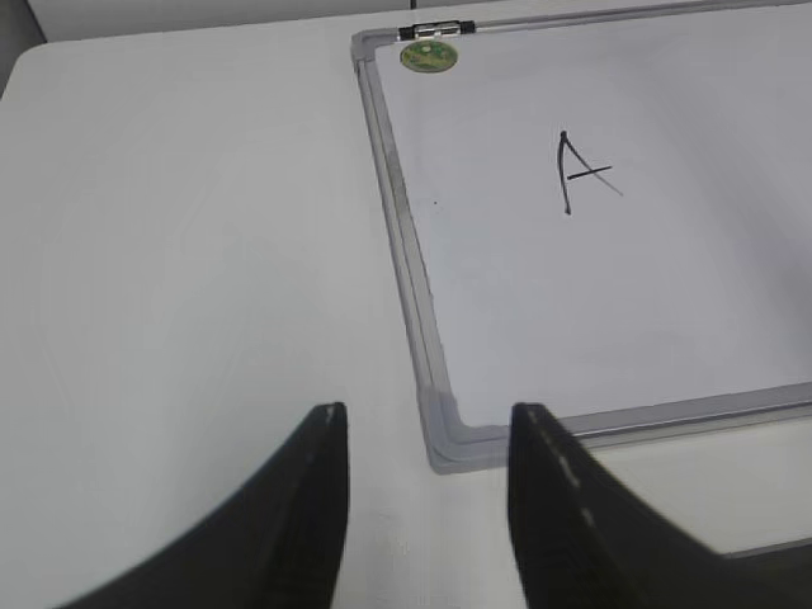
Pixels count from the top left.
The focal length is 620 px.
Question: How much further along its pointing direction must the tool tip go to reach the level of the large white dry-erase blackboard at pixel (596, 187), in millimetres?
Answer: Around 380 mm.

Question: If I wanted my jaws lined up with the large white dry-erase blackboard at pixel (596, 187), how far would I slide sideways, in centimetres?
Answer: Right: 14.2 cm.

